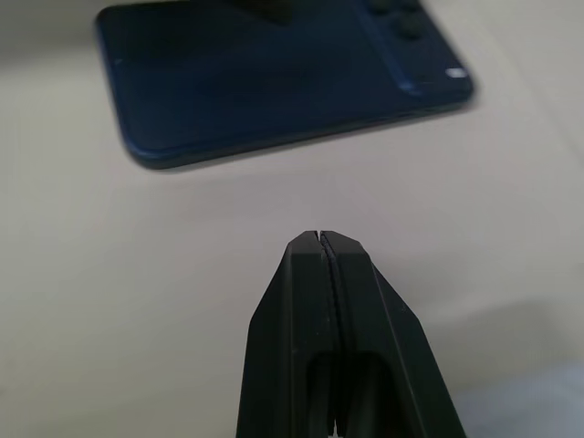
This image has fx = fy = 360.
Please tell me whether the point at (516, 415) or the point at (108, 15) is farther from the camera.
point at (108, 15)

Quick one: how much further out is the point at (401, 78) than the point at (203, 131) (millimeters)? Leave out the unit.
27

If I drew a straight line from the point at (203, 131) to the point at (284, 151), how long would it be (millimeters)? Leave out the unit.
33

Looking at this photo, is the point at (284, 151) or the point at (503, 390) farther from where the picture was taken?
point at (284, 151)

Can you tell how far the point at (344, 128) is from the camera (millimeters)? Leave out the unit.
151

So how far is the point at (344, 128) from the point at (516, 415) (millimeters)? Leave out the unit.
118

